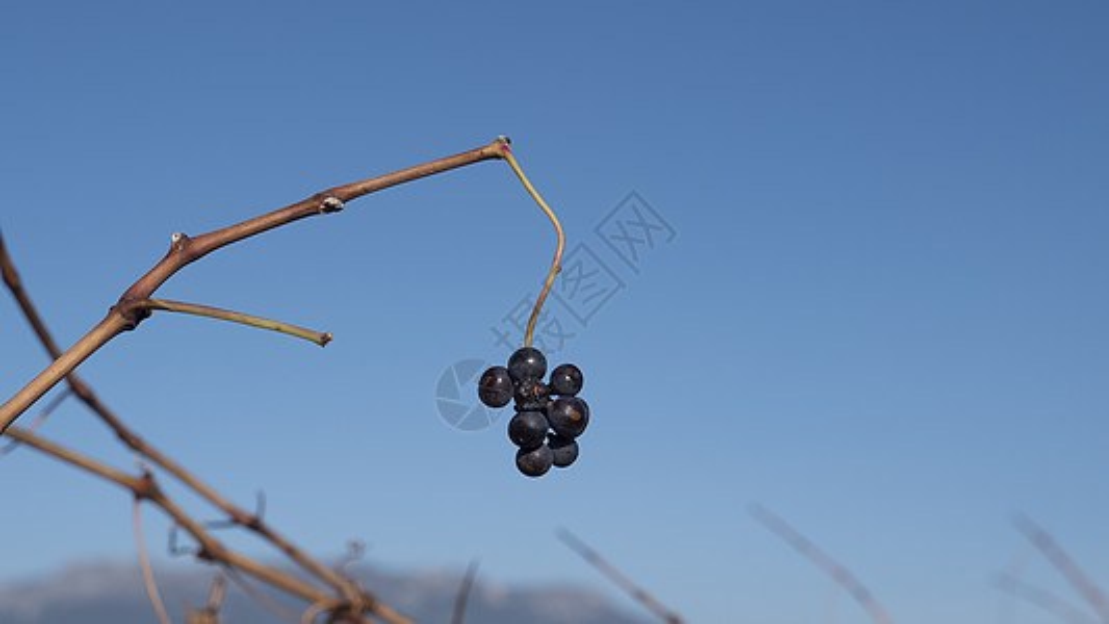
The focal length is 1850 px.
<question>The bunch of dark grapes closer than 30 cm to the lens?</question>
<answer>nope</answer>
<question>The thin twig @ x=238, y=319 closer than 30 cm to the lens?</question>
<answer>nope</answer>
<question>The grape stem closer than 27 cm to the lens?</question>
<answer>nope</answer>
<question>The spot at x=562, y=433 closer than 28 cm to the lens?</question>
<answer>nope</answer>
<question>The spot at x=525, y=383 closer than 50 cm to the lens?</question>
<answer>nope</answer>
<question>Distance between the bunch of dark grapes @ x=537, y=408 and the thin twig @ x=238, y=319 please
Use centimeters.</question>
<answer>16 cm</answer>
